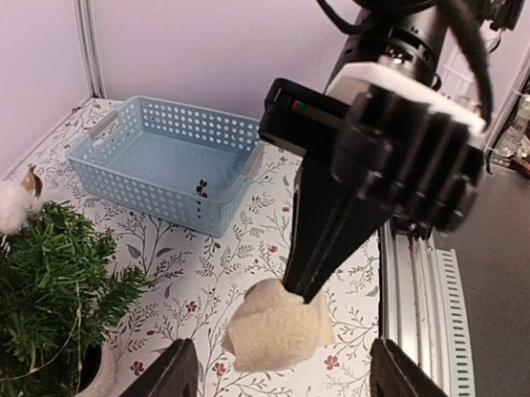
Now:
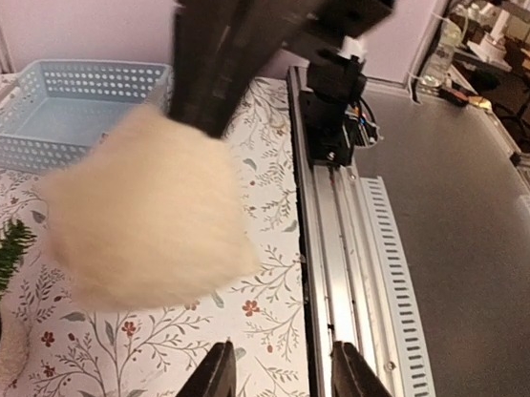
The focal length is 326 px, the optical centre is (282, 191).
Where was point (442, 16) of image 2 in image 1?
[521, 92]
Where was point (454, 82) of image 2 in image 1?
[524, 152]
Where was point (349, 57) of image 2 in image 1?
hidden
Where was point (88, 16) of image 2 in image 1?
[186, 57]
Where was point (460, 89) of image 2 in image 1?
[529, 159]
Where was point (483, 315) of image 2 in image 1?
[529, 386]
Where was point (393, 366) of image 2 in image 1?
out of view
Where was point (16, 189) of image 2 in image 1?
[111, 220]
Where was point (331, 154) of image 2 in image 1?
[413, 225]
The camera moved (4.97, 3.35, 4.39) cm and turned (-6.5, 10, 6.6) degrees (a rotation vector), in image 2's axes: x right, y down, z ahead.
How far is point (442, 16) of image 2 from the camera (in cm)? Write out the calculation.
Match in image 1: (521, 92)
Lens distortion: too large to triangulate
Depth: about 57.4 cm
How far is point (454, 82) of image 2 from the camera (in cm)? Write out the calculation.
Match in image 1: (524, 152)
Lens distortion: too large to triangulate
Depth: about 81.3 cm
